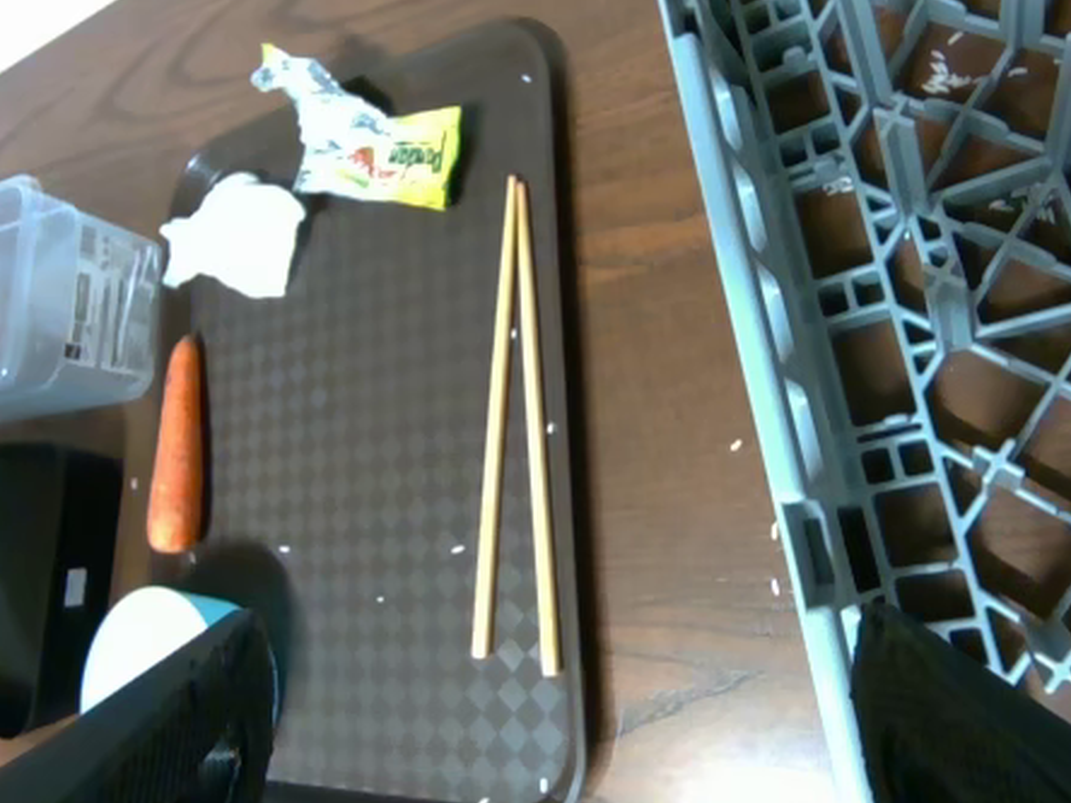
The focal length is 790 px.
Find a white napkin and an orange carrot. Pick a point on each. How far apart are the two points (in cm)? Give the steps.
White napkin: pixel (235, 237), depth: about 48.6 cm
Orange carrot: pixel (177, 461), depth: about 47.1 cm
Gap in the image plane: about 14.1 cm
Depth gap = 48.6 - 47.1 = 1.5 cm
Straight-line distance = sqrt(gap in the image plane^2 + depth gap^2) = sqrt(14.1^2 + 1.5^2) = 14.2 cm
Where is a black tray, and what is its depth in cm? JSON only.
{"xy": [428, 736], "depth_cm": 37.9}
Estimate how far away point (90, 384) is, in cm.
49.8
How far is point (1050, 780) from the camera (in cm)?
5.9
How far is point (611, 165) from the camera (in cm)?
38.7
